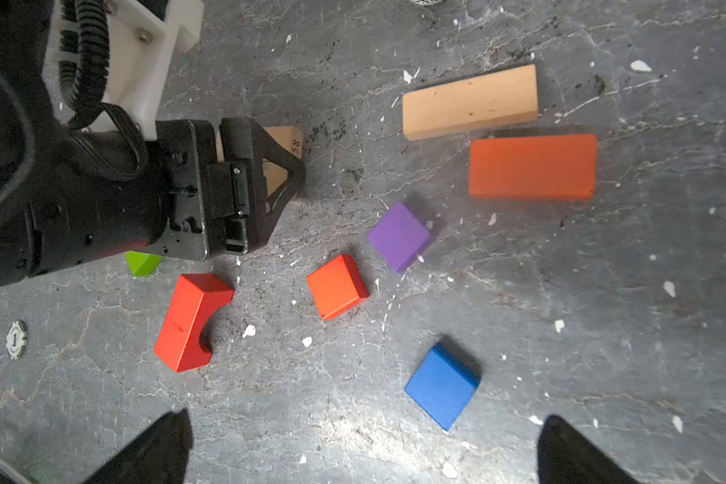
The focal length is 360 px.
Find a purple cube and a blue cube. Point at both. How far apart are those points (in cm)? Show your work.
Purple cube: at (401, 237), depth ≈ 21.3 cm
Blue cube: at (443, 383), depth ≈ 19.3 cm
Offset across the image ≈ 7.6 cm
Depth offset = 21.3 − 19.3 = 2.0 cm
Distance = √(offset across the image² + depth offset²) = √(7.6² + 2.0²) = 7.9 cm
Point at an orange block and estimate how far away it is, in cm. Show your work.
Pixel: (532, 168)
Opposite edges: (533, 137), (533, 199)
Size in the image = 199 − 137 = 62 px
Real size ≈ 3.1 cm
Distance = focal length × real size ÷ size in the image = 360 × 3.1 ÷ 62 = 18.0 cm
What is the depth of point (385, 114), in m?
0.24
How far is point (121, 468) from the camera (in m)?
0.07
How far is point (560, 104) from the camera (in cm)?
19.9
